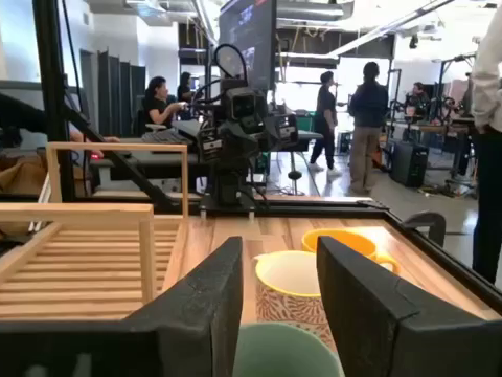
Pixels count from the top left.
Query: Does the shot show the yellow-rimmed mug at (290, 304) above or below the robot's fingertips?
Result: The yellow-rimmed mug at (290, 304) appears below the robot's fingertips in the shot.
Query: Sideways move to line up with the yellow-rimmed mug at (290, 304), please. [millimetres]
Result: 20 millimetres right.
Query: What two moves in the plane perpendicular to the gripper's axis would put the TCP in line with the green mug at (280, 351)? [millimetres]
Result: You'd move 12 millimetres right and 145 millimetres down.
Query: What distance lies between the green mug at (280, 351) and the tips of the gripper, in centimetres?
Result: Around 17.6 centimetres, I'd say.
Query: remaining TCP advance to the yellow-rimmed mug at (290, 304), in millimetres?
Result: 125 millimetres.
